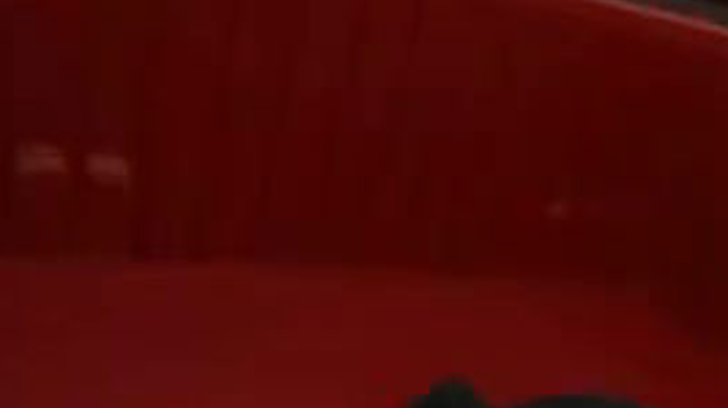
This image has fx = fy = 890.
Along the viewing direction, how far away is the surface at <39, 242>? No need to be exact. roughly 13 in
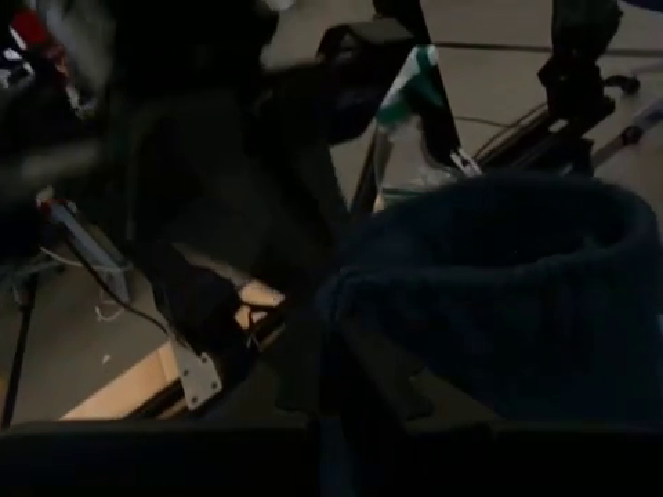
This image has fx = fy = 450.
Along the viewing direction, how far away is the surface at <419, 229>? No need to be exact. roughly 5 in
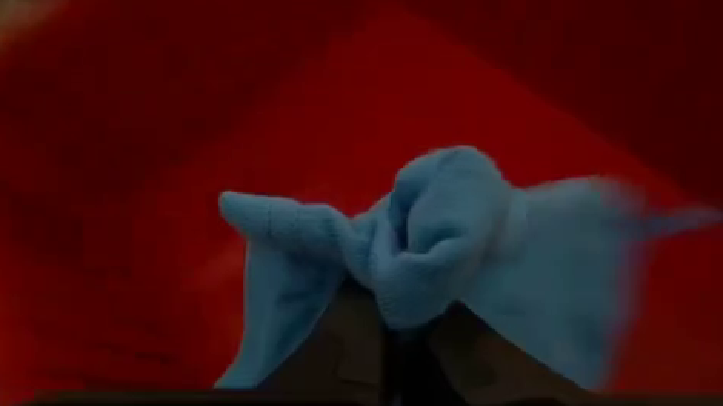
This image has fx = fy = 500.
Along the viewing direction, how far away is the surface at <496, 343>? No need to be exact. roughly 3 in
